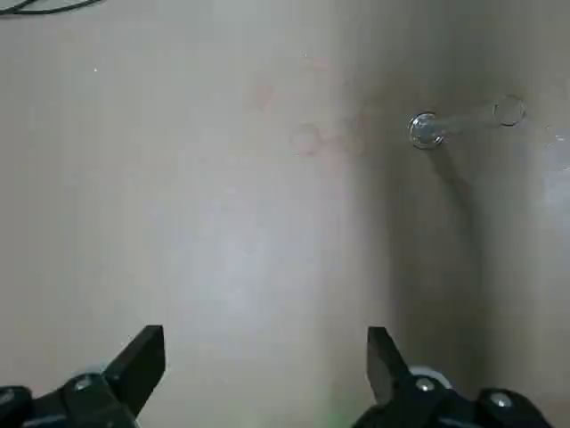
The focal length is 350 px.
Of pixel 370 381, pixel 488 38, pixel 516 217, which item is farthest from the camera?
pixel 516 217

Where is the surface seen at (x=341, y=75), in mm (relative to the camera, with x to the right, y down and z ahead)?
(92, -239, 575)

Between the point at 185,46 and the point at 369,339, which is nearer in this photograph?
the point at 369,339

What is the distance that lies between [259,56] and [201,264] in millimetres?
377

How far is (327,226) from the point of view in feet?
2.02

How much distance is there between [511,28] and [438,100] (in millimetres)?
155

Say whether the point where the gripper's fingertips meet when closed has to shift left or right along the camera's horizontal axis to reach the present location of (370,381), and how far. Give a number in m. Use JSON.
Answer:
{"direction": "right", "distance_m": 0.041}

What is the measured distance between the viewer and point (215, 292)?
0.64 metres

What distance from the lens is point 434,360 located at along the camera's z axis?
25.27 inches

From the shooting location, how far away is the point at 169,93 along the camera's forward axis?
59.3cm

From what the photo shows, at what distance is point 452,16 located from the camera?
552 millimetres

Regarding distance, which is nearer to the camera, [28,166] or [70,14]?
[70,14]

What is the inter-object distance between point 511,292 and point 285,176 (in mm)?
457

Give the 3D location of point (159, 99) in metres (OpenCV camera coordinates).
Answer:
(-0.219, -0.207, 0.595)

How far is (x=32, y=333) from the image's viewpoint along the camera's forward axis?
0.68m

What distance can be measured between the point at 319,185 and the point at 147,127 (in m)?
0.32

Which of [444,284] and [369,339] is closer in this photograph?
[369,339]

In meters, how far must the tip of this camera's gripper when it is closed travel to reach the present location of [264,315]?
0.51

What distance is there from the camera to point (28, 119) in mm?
611

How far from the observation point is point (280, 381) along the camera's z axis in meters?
0.67

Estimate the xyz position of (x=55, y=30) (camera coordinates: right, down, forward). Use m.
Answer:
(-0.394, -0.321, 0.585)

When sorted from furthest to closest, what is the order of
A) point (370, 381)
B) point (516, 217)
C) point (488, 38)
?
point (516, 217)
point (488, 38)
point (370, 381)

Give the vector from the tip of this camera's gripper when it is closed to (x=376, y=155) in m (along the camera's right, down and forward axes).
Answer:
(0.162, -0.159, 0.435)

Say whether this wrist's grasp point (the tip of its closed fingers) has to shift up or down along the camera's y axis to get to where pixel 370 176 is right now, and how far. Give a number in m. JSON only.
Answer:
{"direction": "up", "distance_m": 0.123}

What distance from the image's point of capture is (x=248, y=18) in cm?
56.9

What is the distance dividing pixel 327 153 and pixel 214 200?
21.5 centimetres

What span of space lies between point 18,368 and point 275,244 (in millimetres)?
583
